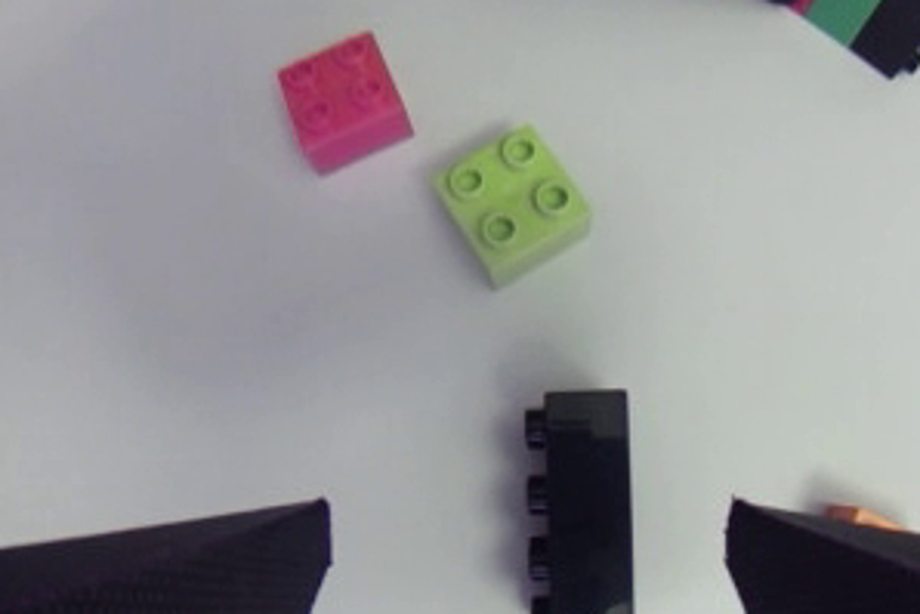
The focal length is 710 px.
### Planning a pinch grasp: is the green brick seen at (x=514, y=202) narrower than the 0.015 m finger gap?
no

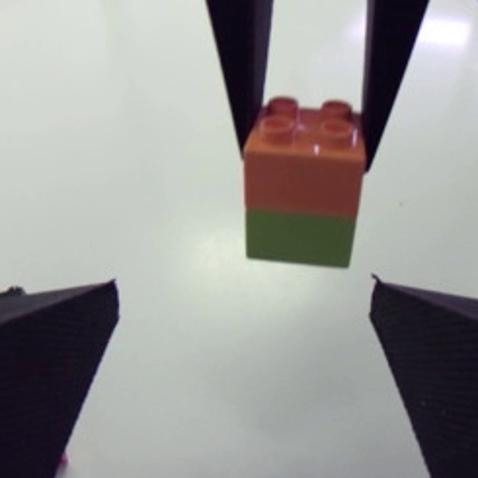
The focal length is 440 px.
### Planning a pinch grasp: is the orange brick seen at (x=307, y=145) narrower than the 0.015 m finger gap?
no

